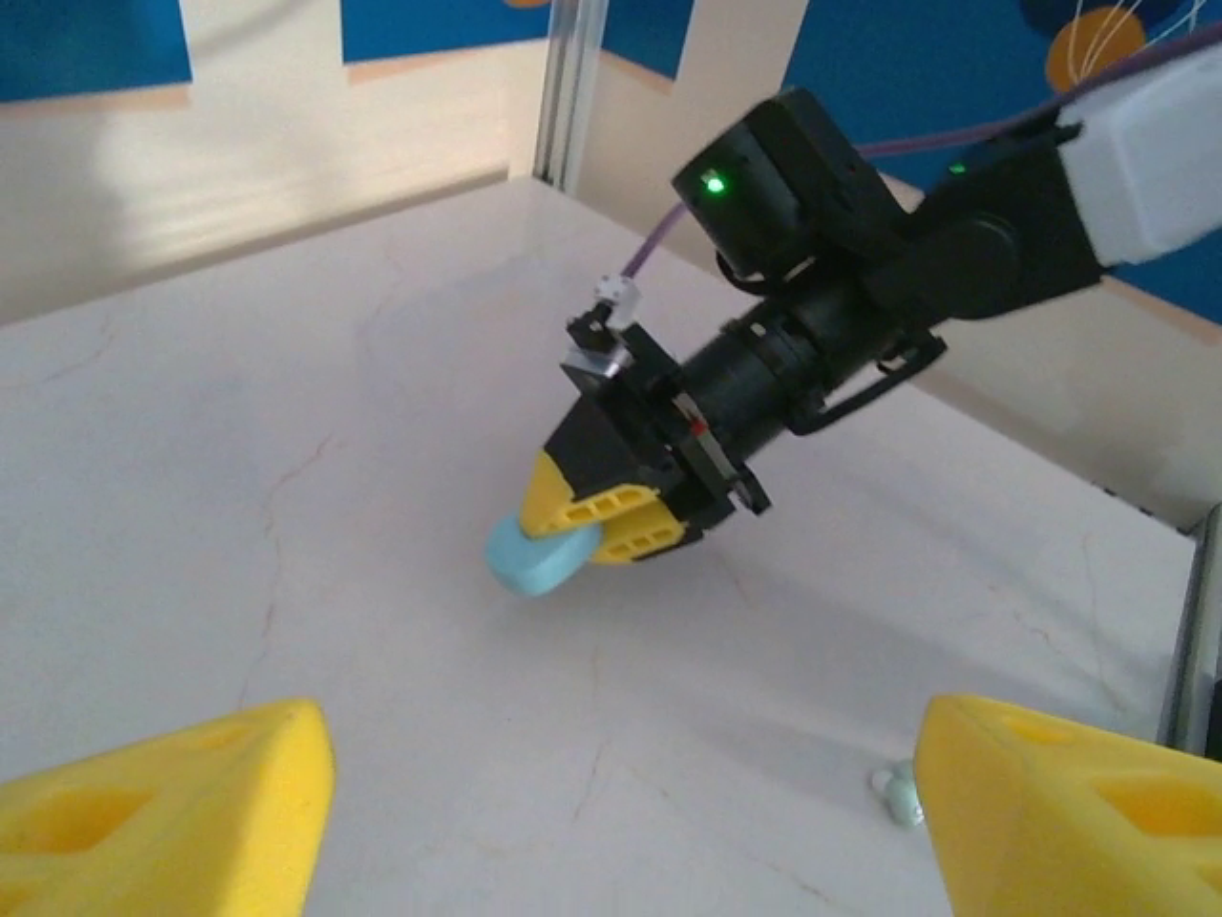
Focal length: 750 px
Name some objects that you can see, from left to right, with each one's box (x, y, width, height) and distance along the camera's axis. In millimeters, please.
small white plastic object: [869, 760, 55, 67]; 366 mm
small white plastic object: [1058, 46, 164, 221]; 250 mm

